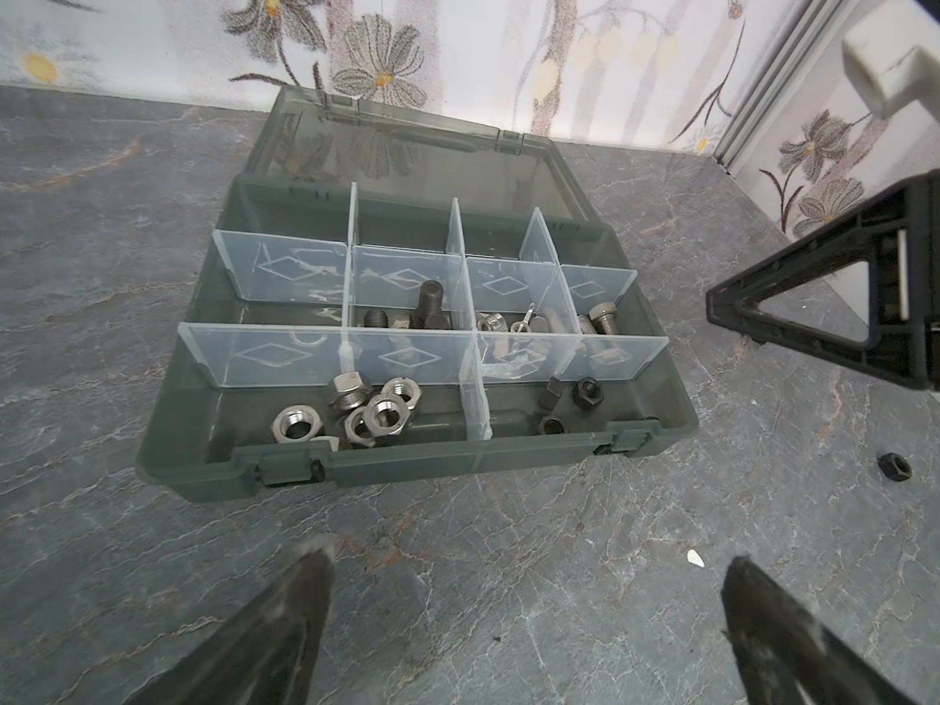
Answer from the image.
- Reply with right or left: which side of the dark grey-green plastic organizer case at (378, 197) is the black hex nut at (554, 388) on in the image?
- Right.
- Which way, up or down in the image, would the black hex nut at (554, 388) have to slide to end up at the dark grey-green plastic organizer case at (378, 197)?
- Up.
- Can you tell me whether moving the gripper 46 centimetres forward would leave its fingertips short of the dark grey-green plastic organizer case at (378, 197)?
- No.
